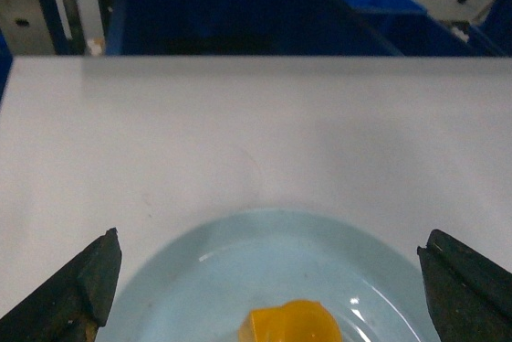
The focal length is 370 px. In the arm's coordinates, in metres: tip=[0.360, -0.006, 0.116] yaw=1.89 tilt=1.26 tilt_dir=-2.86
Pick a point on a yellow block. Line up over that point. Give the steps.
Yellow block: at (292, 341)
Where the gripper would land: (242, 322)
Offset right in the picture ≈ 0.015 m
Offset up in the picture ≈ -0.011 m
Picture right, in the arm's axes = (cos(yaw), sin(yaw)) = (cos(1.89), sin(1.89)) = (-0.314, 0.949)
Picture up, in the arm's axes = (-sin(yaw), cos(yaw)) = (-0.949, -0.314)
Move = offset right · picture right + offset up · picture up = 0.015 · (-0.314, 0.949) + (-0.011) · (-0.949, -0.314) = (0.006, 0.018) m
New position = tip + move = (0.360, -0.006) + (0.006, 0.018) = (0.366, 0.012) m
Length of the move = √(0.006² + 0.018²) = 0.019 m
Lined up to begin with (within 0.02 m)? 0.019 < 0.02, so yes
